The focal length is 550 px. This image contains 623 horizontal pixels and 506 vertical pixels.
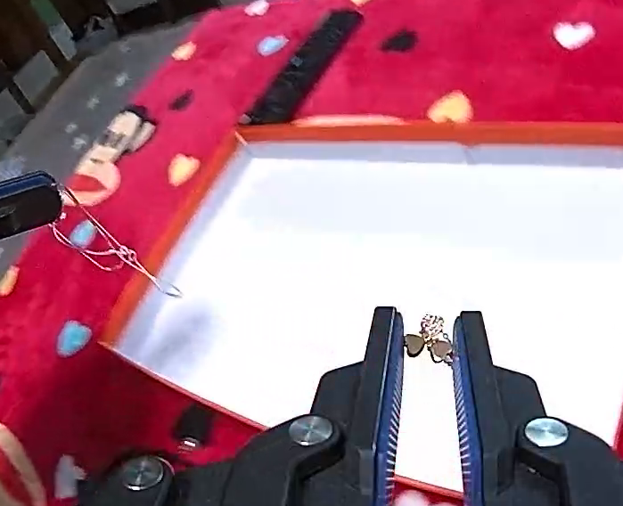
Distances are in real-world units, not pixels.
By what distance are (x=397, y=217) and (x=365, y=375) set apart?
22.1cm

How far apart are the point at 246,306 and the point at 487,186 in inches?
6.18

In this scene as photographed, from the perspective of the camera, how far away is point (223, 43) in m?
0.579

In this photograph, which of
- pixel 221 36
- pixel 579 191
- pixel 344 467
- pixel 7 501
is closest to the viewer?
pixel 344 467

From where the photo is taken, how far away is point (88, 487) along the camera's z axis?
0.299 metres

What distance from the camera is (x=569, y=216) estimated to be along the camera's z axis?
253 millimetres

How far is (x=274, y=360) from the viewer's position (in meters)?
0.295

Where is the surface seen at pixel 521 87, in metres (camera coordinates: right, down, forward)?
(0.136, -0.108, 0.328)

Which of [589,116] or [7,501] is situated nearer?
[589,116]

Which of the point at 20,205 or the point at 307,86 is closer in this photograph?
the point at 20,205

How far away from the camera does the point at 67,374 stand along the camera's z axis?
0.369 metres

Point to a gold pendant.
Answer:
(432, 339)

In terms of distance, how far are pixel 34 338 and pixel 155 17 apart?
2.817m

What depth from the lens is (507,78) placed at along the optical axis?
1.112 feet

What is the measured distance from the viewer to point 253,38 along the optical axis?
55.0 cm

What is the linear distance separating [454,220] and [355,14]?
10.70 inches

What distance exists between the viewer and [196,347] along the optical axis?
1.077ft

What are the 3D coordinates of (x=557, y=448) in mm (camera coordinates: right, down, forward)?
(35, 31, 73)
